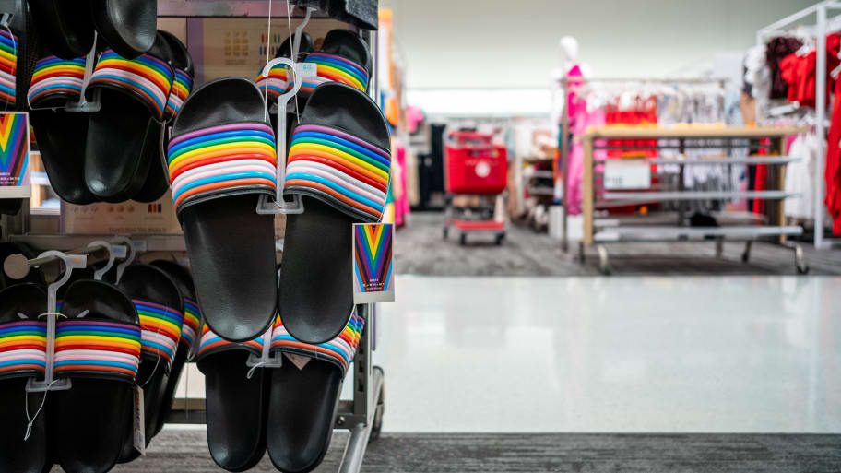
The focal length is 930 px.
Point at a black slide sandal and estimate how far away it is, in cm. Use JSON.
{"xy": [227, 205], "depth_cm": 108.9}
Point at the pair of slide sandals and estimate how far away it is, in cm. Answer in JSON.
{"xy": [113, 128], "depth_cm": 116.0}
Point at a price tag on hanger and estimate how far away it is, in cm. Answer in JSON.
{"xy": [373, 263], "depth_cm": 105.1}
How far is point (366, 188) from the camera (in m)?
1.08
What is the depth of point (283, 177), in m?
1.06
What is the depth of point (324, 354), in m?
1.16
